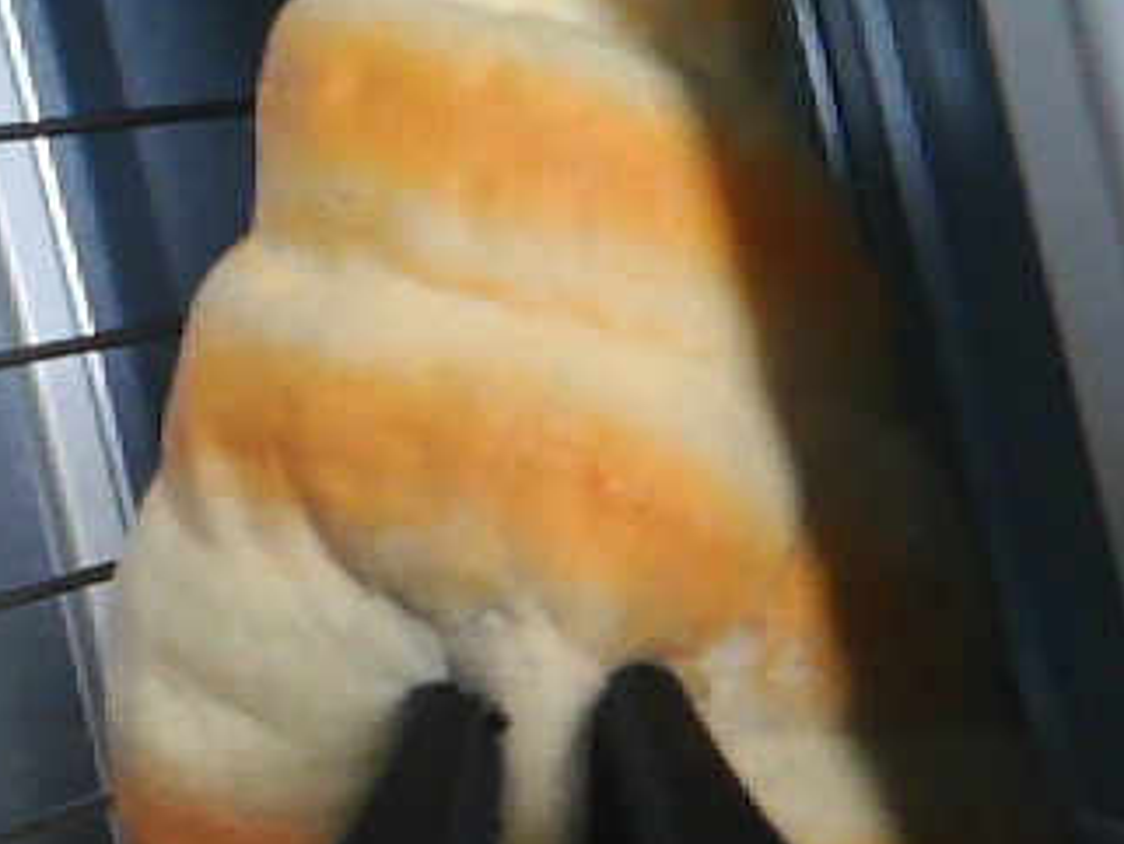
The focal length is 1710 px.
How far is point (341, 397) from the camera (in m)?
0.112
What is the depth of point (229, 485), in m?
0.116
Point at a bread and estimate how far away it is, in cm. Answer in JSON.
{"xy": [530, 400], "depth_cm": 10.9}
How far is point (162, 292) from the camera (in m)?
0.232
